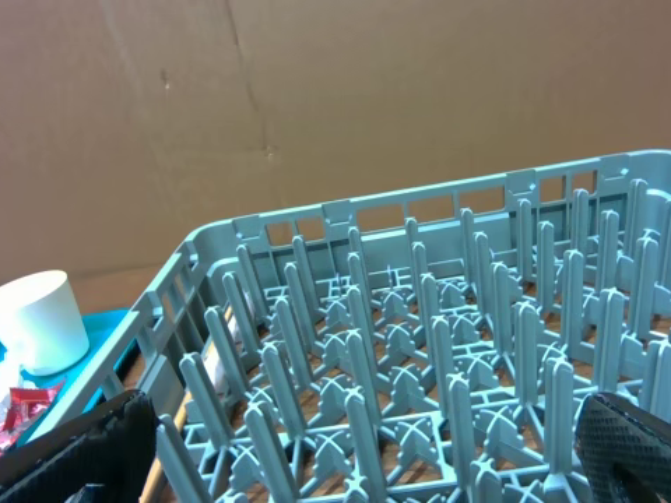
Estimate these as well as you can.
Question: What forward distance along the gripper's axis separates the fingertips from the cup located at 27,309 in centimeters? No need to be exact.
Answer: Moving straight along its axis, the tool tip reaches the level of the cup located at 27,309 after 25 cm.

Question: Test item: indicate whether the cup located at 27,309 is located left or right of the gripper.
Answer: Compared with the jaws, the cup located at 27,309 is off to the left.

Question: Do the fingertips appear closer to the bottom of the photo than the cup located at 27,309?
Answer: Yes.

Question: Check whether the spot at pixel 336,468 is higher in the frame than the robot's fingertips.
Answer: No.

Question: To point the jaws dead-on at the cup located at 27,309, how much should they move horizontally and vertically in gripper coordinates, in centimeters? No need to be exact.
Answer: The sideways and vertical offset from the gripper's axis to the cup located at 27,309 is 29 cm to the left and 13 cm down.

